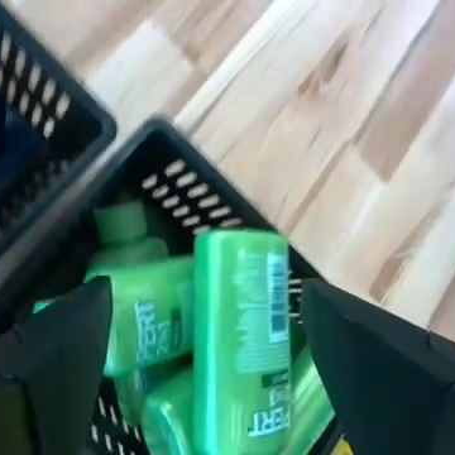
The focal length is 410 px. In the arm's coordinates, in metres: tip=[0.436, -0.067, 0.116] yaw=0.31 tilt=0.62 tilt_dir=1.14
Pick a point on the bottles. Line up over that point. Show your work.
Bottles: at (242, 317)
Where the gripper would land: (139, 294)
Offset right in the picture ~ 0.029 m
Offset up in the picture ~ -0.008 m
Picture right, in the arm's axes = (cos(yaw), sin(yaw)) = (cos(0.31), sin(0.31)) = (0.952, 0.305)
Picture up, in the arm's axes = (-sin(yaw), cos(yaw)) = (-0.305, 0.952)
Move = offset right * picture right + offset up * picture up = 0.029 * (0.952, 0.305) + (-0.008) * (-0.305, 0.952) = (0.030, 0.001) m
Target = tip + move = (0.436, -0.067) + (0.030, 0.001) = (0.466, -0.066) m
Length of the move = sqrt(0.030**2 + 0.001**2) = 0.030 m
Lined up before the move (within 0.02 m)? 0.030 >= 0.02, so no
